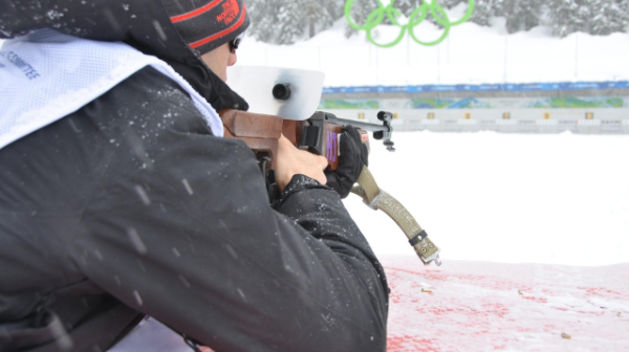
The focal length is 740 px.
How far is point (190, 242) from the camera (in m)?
1.405
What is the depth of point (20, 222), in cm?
136.9
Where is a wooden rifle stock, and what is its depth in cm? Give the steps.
Pixel: (277, 127)
Edges: (223, 124), (364, 139)
Size in pixels = sqrt((364 - 223)^2 + (139 - 124)^2) = 142 px
True size ≈ 36.0 cm
Distance from the camera = focal length * true size / size in pixels = 740 * 36.0 / 142 = 187.6 cm
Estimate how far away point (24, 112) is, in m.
1.393
